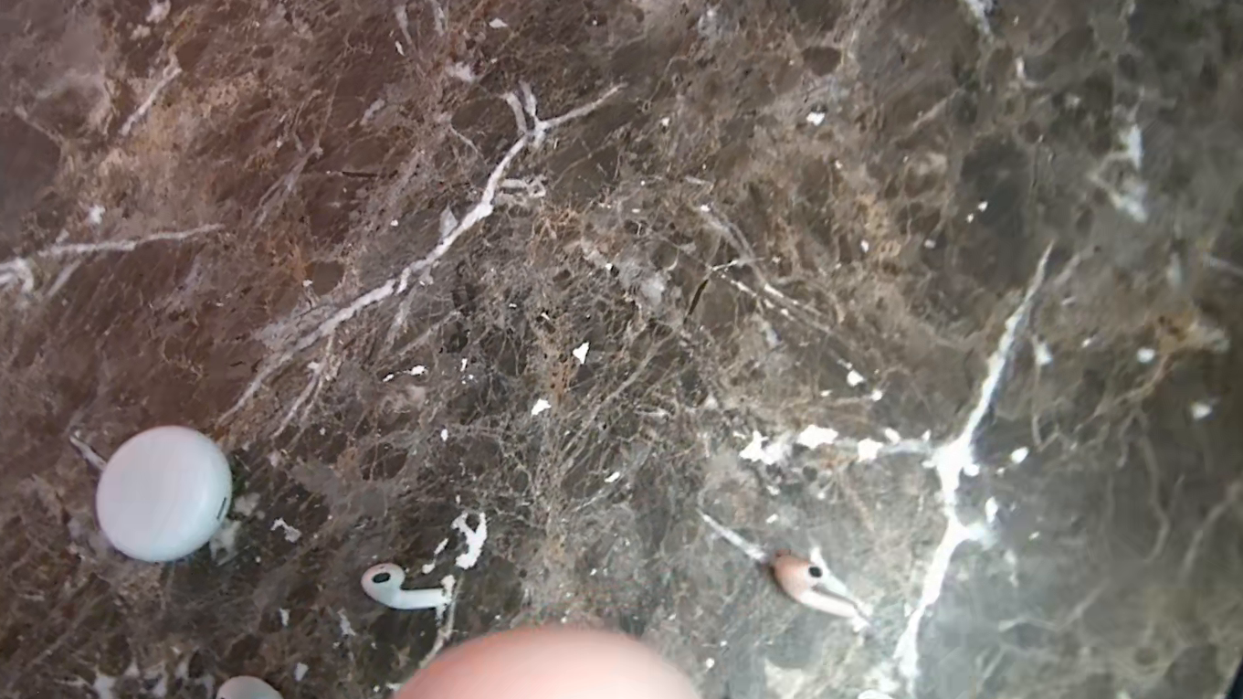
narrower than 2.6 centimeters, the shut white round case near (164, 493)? no
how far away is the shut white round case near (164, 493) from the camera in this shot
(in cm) 23.7 centimeters
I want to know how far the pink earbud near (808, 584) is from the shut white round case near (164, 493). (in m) 0.245 meters
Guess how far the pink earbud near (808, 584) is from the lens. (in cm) 22.6 centimeters
